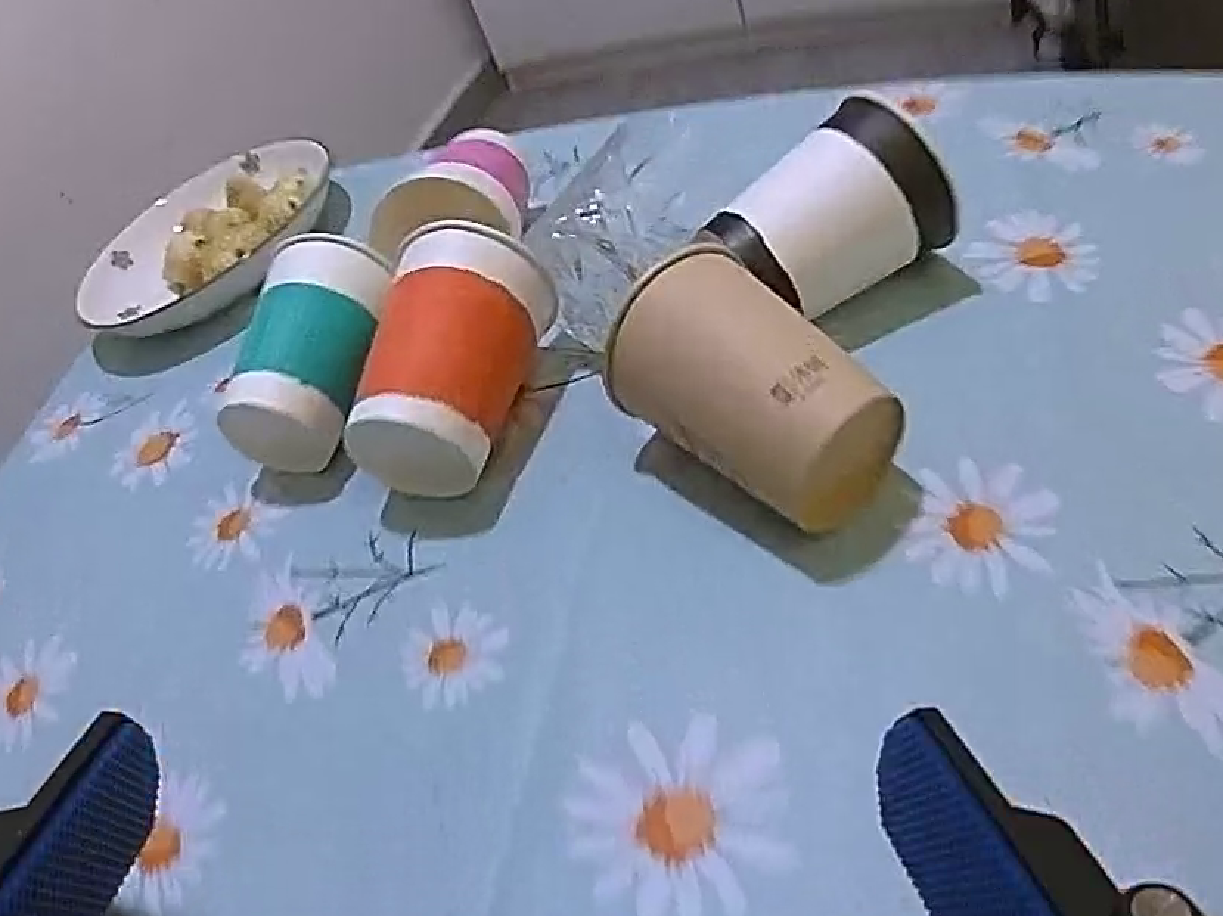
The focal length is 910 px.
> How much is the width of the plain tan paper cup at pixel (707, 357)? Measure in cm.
Roughly 5.6 cm
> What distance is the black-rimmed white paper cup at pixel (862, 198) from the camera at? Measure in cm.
Roughly 31.1 cm
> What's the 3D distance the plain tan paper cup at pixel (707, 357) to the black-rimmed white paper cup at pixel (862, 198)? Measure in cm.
Roughly 10.2 cm
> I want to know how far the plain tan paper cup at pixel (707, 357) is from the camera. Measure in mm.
Roughly 279 mm
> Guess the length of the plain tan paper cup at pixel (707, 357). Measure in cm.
Roughly 10.3 cm
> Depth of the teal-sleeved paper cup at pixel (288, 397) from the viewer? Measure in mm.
Roughly 368 mm
